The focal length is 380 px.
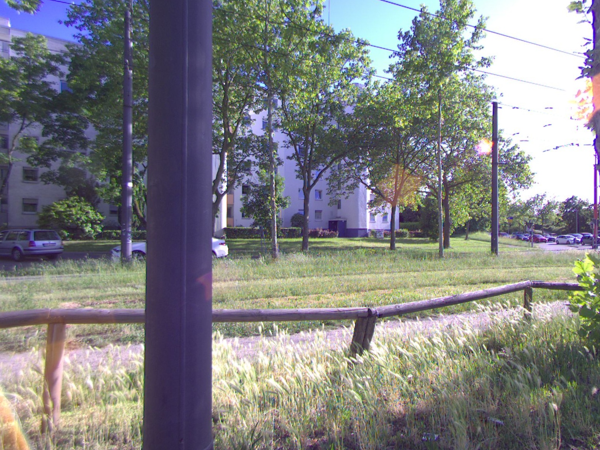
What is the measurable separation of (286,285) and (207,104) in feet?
23.2

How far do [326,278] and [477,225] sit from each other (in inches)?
2488

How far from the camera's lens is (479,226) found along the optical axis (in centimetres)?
6543

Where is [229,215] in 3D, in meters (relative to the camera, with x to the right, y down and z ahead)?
(-8.39, -1.10, 46.53)

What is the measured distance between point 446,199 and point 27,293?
3357 centimetres

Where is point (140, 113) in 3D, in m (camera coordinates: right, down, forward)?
(-0.77, -0.52, 1.90)

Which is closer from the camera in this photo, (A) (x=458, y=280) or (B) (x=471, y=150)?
(A) (x=458, y=280)

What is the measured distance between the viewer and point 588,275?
420cm

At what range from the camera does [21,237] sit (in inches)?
729

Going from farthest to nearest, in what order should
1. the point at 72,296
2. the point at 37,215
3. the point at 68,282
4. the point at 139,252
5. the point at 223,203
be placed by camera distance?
the point at 223,203 → the point at 37,215 → the point at 68,282 → the point at 72,296 → the point at 139,252

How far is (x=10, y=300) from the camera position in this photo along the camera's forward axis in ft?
22.5

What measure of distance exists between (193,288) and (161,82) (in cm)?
694

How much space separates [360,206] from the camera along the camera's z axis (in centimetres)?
5158

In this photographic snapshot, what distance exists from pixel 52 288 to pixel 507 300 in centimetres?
957

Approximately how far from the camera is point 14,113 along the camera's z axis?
96.3ft

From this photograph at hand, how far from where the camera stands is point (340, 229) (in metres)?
52.1

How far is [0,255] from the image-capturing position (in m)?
19.6

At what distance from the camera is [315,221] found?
5281 centimetres

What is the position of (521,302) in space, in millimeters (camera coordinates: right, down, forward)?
(4375, 1473, 7152)

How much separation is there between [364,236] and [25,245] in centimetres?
3186

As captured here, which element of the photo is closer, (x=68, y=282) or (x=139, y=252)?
(x=139, y=252)

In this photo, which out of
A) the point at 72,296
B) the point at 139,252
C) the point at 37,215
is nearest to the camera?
the point at 139,252

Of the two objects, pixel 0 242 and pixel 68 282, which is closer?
pixel 68 282
